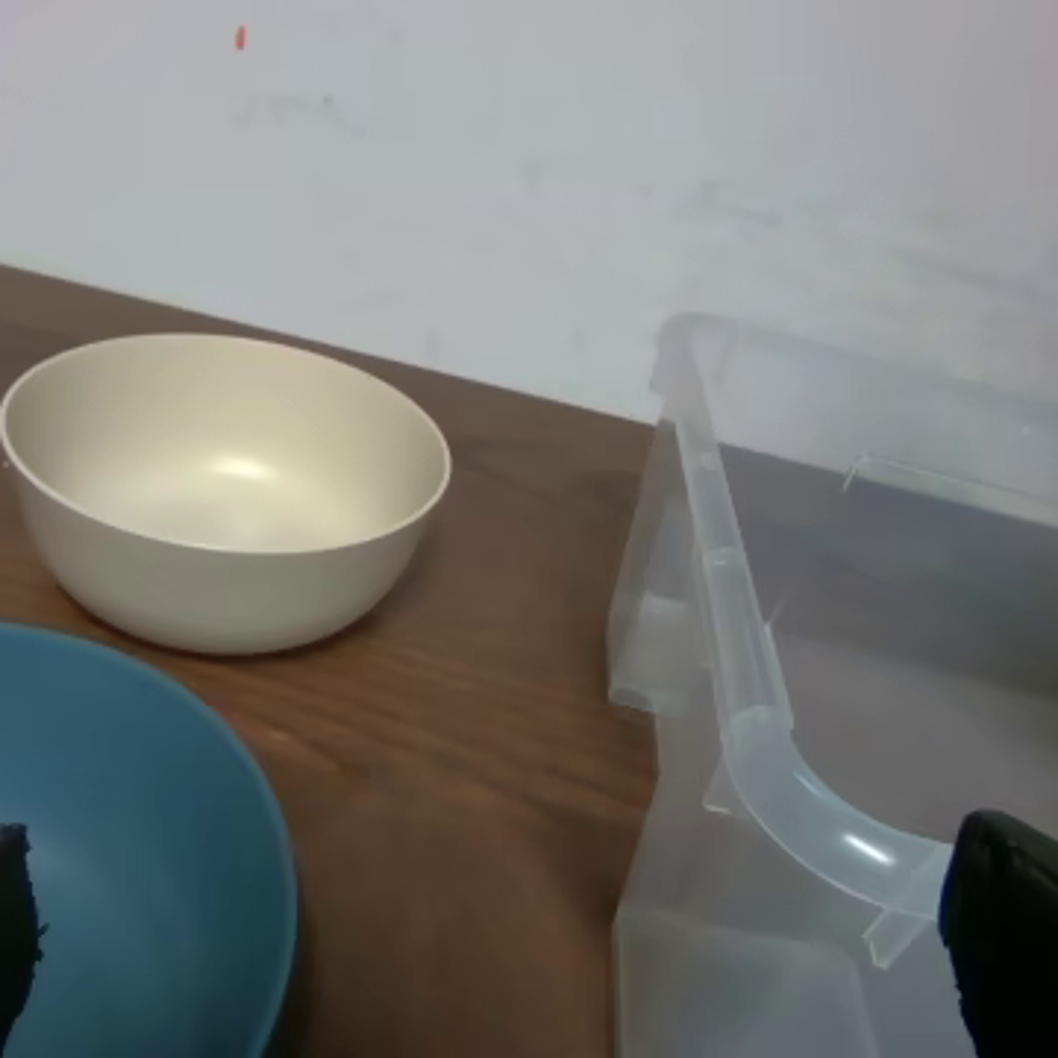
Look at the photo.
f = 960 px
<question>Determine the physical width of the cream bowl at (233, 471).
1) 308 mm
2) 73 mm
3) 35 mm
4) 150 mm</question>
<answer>4)</answer>
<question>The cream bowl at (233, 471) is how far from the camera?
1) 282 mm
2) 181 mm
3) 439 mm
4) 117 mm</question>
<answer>3)</answer>
